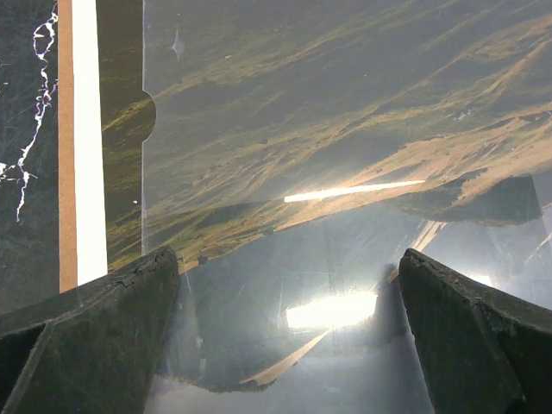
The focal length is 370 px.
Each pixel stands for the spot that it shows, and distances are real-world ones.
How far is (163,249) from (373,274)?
0.278 feet

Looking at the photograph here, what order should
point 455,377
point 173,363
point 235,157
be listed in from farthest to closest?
point 235,157, point 173,363, point 455,377

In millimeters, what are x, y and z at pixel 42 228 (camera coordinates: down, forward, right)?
(9, 168, -103)

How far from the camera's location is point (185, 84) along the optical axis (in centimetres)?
19.5

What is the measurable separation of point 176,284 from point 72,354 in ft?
0.226

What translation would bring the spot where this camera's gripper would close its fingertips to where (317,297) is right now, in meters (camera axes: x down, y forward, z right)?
(0.018, 0.002, 0.012)

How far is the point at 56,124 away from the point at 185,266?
0.102m

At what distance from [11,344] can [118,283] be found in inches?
1.59

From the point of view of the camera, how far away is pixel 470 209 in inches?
6.44

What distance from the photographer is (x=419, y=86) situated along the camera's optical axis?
191 millimetres

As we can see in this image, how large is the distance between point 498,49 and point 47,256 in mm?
248

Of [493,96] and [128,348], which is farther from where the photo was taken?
[493,96]

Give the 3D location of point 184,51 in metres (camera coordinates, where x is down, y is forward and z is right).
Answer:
(-0.084, 0.204, -0.049)

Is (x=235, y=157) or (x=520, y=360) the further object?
(x=235, y=157)

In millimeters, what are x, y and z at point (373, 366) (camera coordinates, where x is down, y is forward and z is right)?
(61, 140, 37)

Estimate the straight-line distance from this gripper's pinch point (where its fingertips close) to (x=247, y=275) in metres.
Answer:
0.020

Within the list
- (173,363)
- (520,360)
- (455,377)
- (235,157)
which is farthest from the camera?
(235,157)

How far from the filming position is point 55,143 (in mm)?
185

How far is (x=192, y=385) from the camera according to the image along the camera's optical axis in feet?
0.460

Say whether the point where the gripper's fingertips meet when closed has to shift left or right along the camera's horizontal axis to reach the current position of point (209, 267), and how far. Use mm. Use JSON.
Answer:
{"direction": "left", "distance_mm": 33}

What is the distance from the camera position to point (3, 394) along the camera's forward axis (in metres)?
0.063

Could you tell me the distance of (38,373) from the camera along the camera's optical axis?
2.76 inches

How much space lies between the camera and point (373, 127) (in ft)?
0.597

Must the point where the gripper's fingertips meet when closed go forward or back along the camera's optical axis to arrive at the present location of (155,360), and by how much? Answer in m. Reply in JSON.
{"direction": "back", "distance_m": 0.022}

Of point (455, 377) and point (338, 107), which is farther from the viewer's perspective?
point (338, 107)

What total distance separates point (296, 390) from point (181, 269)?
66 millimetres

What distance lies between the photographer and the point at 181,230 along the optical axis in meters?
0.165
